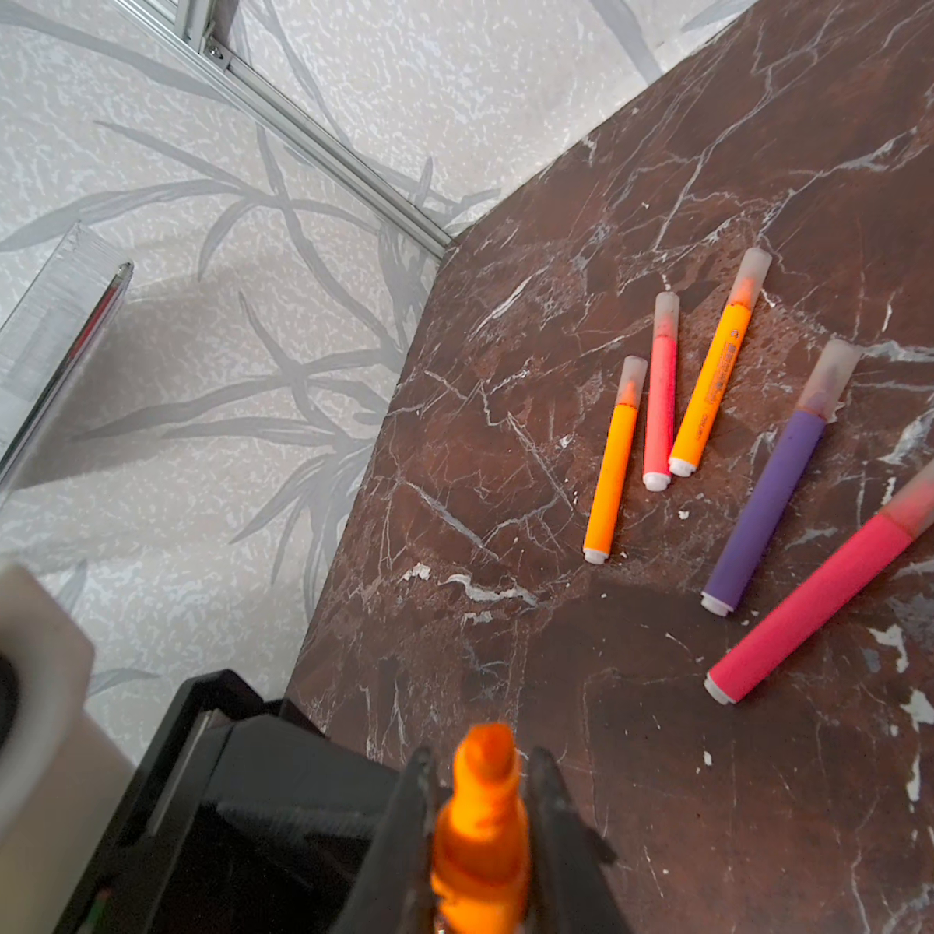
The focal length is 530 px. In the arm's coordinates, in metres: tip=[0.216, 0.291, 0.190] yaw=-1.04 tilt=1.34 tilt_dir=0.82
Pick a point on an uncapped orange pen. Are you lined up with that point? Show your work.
Uncapped orange pen: pixel (481, 816)
Going straight down, the gripper lands at: (467, 771)
Error right in the image ~ 0.023 m
Error up in the image ~ -0.011 m
Image right, in the arm's axes = (cos(yaw), sin(yaw)) = (cos(-1.04), sin(-1.04)) = (0.506, -0.862)
Image up, in the arm's axes = (-sin(yaw), cos(yaw)) = (0.862, 0.506)
Move = error right * image right + error up * image up = 0.023 * (0.506, -0.862) + (-0.011) * (0.862, 0.506) = (0.002, -0.025) m
Goal = tip + move = (0.216, 0.291) + (0.002, -0.025) = (0.218, 0.266) m
Length of the move = sqrt(0.002**2 + (-0.025)**2) = 0.025 m
Lined up (within 0.02 m)? 0.025 >= 0.02, so no
